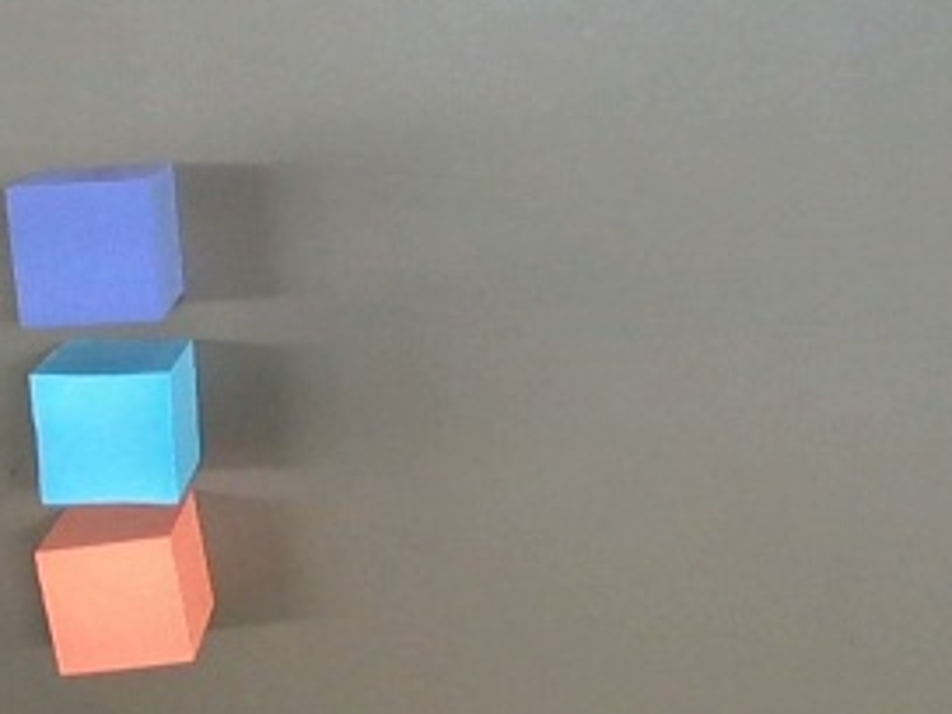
Measure the width of the blue block at pixel (96, 232) from the image. Report lengths in inches. 2.7
What's the distance to the orange block at pixel (127, 589) from the camera position (inches)? 23.5
Length of the straight line joining the blue block at pixel (96, 232) and the orange block at pixel (127, 589) (inches)? 6.4
